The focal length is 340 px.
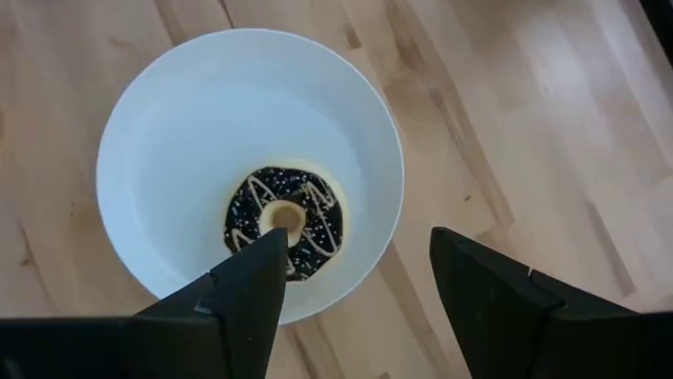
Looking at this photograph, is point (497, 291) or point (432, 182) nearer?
point (497, 291)

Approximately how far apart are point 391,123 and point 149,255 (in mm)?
179

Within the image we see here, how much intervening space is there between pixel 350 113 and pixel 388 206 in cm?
7.1

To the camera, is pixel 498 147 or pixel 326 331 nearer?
pixel 326 331

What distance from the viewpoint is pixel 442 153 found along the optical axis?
26.4 cm

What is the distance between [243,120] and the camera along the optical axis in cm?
24.1

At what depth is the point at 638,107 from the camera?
29.7 centimetres

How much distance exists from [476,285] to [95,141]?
0.816ft

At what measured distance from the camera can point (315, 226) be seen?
21.1 centimetres

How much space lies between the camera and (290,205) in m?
0.210

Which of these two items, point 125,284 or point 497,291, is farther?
point 125,284

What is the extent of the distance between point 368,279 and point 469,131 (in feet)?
0.459

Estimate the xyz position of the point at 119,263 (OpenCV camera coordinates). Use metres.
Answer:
(-0.140, 0.050, 0.221)

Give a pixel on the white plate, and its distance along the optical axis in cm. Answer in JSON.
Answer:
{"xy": [158, 137], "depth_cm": 22.5}

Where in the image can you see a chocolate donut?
(284, 220)

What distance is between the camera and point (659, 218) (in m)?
0.288

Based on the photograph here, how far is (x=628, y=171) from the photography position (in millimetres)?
288

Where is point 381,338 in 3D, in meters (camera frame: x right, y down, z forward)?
(0.033, 0.107, 0.242)

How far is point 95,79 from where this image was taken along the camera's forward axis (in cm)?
23.0
